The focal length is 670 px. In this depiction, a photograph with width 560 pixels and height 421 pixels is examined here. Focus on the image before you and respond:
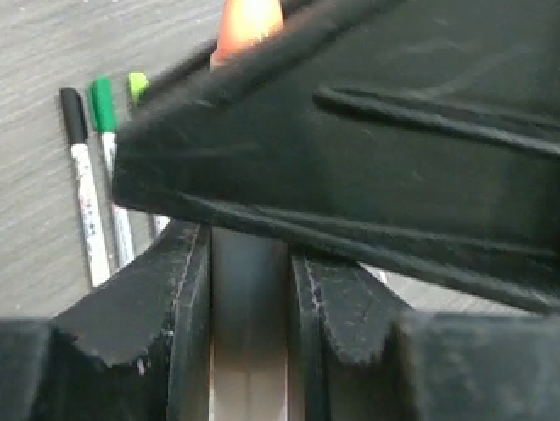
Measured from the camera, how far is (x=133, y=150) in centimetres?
10.2

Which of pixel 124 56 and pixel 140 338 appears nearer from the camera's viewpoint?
pixel 140 338

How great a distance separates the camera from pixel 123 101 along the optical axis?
453mm

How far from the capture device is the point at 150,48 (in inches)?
18.68

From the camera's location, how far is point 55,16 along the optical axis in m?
0.454

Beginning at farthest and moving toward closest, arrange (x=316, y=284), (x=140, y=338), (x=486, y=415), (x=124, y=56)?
1. (x=124, y=56)
2. (x=316, y=284)
3. (x=140, y=338)
4. (x=486, y=415)

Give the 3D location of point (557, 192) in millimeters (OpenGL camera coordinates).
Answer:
(44, 3, -108)

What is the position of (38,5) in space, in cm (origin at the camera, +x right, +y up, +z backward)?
(-17.1, 14.4, -45.2)

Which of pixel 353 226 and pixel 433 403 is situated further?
pixel 353 226

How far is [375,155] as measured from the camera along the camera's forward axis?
0.104m

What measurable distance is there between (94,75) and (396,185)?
15.20 inches

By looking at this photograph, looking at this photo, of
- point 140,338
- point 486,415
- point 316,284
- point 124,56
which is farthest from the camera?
point 124,56

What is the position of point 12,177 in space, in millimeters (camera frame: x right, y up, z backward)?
(-167, 21, -409)

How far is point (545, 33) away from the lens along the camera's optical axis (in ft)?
0.324

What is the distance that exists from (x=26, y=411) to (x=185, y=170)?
7.2 cm

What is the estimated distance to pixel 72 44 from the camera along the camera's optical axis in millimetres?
452

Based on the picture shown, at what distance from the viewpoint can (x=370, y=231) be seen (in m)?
0.108

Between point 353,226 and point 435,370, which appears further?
point 353,226

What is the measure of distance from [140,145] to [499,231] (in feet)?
0.195

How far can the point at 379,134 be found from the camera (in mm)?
103

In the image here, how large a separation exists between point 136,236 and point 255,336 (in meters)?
0.319
